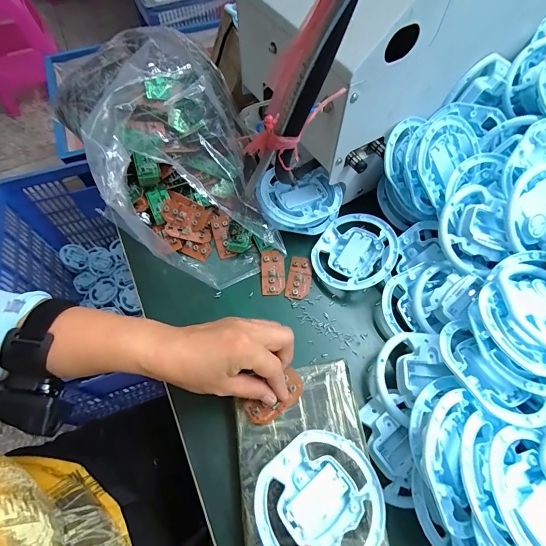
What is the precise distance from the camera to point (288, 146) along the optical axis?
0.263 meters

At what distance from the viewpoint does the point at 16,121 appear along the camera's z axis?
1.646 meters

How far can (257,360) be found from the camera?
0.288 meters

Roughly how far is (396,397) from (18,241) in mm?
1138

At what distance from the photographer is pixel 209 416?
349 millimetres

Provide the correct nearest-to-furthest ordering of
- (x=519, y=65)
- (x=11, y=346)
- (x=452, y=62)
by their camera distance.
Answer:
(x=11, y=346)
(x=452, y=62)
(x=519, y=65)

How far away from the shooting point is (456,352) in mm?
322

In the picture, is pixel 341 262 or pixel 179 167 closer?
pixel 179 167

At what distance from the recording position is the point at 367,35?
0.931ft

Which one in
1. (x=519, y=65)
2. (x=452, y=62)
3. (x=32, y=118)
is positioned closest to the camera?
(x=452, y=62)

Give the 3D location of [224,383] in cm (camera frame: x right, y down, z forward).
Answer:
(-4.2, 9.8, 29.6)

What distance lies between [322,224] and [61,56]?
140.3cm

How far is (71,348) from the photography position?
0.281m

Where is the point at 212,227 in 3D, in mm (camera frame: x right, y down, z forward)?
(-83, -63, 463)

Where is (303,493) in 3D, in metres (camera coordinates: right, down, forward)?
(0.026, 0.189, 0.288)

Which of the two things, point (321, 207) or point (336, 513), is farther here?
point (321, 207)

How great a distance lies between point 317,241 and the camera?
1.481 feet

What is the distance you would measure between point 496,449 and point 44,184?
1.211m

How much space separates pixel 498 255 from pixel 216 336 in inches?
12.43

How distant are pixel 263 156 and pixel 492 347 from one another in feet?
0.889

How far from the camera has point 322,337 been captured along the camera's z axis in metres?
0.399

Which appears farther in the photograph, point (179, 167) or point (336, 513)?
point (179, 167)

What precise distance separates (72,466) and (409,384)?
34.5 cm
